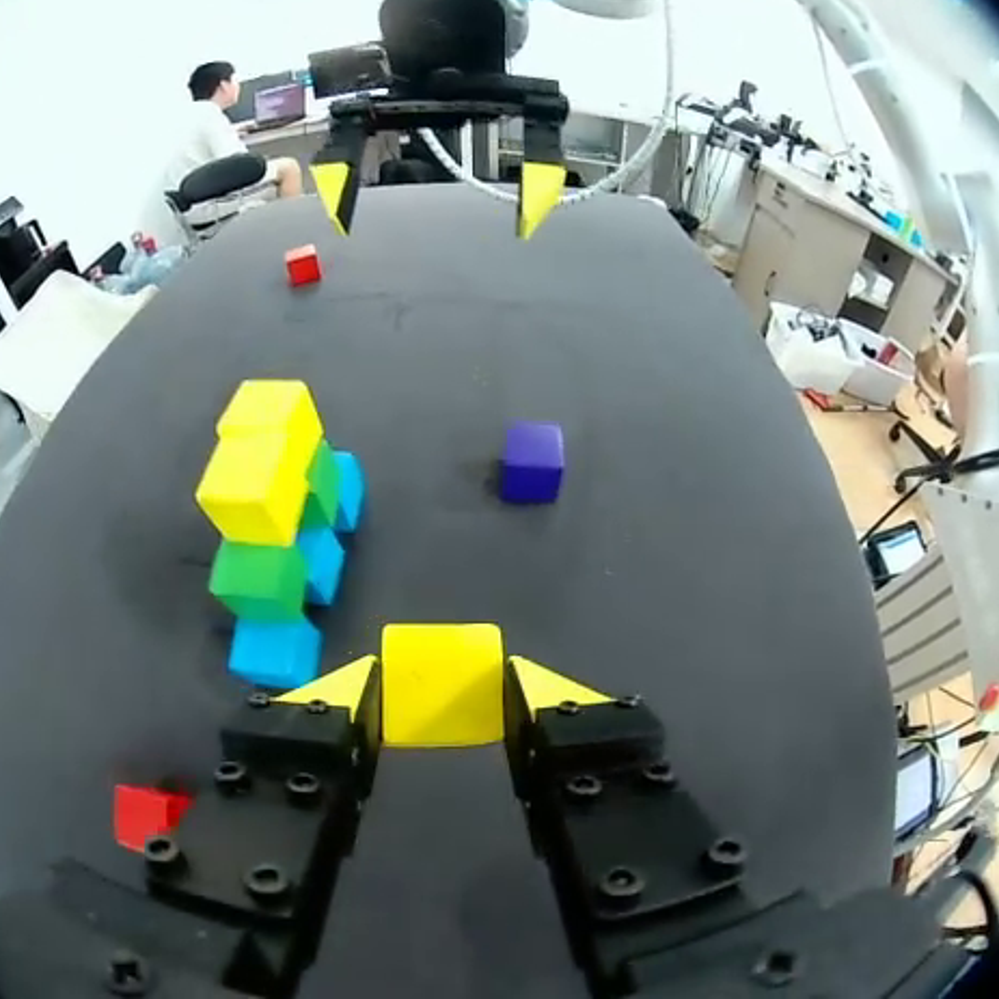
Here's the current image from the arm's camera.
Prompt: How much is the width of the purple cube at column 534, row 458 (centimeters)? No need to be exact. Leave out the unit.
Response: 3

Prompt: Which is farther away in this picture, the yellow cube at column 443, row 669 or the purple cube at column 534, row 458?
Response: purple cube

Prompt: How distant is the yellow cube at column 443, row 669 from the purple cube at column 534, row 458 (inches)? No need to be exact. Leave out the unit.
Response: 6

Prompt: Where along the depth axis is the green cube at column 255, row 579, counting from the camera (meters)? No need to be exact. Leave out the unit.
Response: 0.16

